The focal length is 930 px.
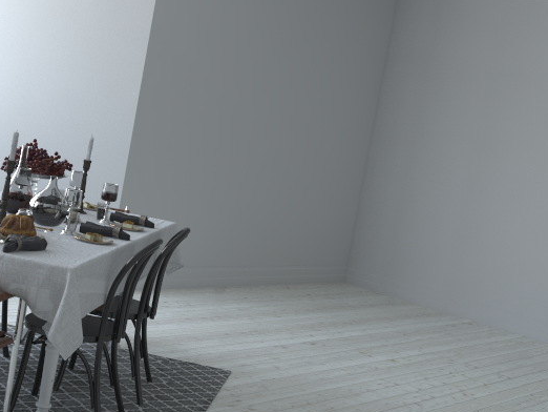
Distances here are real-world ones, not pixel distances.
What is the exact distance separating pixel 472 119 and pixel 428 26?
1.11 m

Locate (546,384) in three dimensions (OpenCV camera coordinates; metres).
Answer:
(2.02, 1.32, 6.93)

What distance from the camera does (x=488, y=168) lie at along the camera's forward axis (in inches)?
356

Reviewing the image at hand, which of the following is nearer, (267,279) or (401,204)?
(267,279)

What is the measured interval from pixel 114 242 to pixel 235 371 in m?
1.64

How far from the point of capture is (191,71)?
7614mm

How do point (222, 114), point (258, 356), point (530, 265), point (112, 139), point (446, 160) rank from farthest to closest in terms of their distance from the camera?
1. point (446, 160)
2. point (530, 265)
3. point (222, 114)
4. point (112, 139)
5. point (258, 356)

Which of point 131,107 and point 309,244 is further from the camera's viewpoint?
point 309,244

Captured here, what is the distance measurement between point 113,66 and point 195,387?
293cm

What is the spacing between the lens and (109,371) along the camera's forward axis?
14.9 ft

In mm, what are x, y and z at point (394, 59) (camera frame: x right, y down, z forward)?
(1269, -1547, 9766)

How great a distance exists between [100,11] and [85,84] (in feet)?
1.87

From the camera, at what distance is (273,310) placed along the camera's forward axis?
780 cm

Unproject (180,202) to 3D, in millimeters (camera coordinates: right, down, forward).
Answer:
(-787, -32, 7815)

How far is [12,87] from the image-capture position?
7.00 metres

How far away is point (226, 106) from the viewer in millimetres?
8022

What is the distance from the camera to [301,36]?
28.4 ft

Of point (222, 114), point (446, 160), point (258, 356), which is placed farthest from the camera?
point (446, 160)

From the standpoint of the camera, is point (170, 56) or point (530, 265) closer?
point (170, 56)

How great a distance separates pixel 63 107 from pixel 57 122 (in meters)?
0.12

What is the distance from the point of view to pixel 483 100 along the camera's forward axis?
9.12m

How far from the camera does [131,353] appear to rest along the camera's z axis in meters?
4.77

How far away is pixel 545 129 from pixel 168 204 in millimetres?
3637
